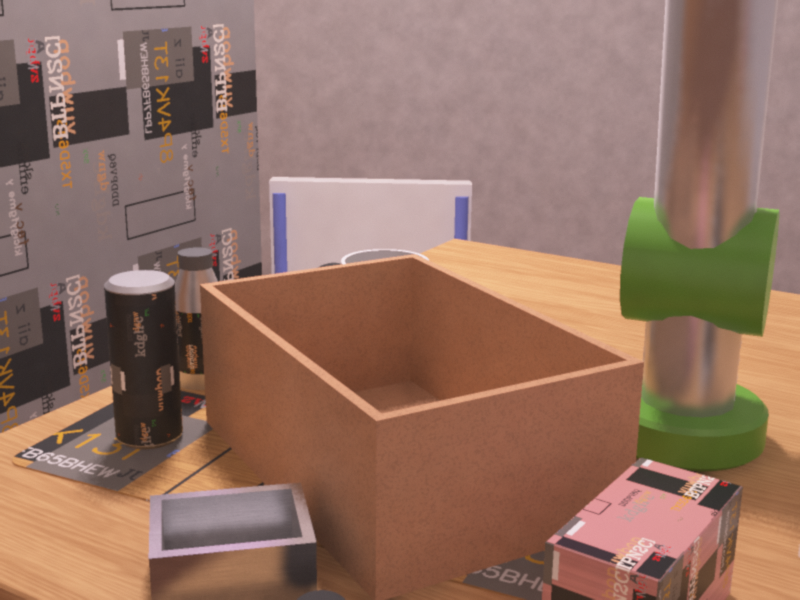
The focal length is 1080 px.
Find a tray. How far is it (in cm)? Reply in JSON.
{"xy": [232, 563], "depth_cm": 63.3}
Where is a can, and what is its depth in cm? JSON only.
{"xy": [144, 358], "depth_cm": 82.4}
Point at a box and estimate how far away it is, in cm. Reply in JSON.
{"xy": [648, 539], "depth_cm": 58.6}
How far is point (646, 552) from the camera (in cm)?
57.3
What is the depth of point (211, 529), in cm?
70.1
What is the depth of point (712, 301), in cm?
79.5
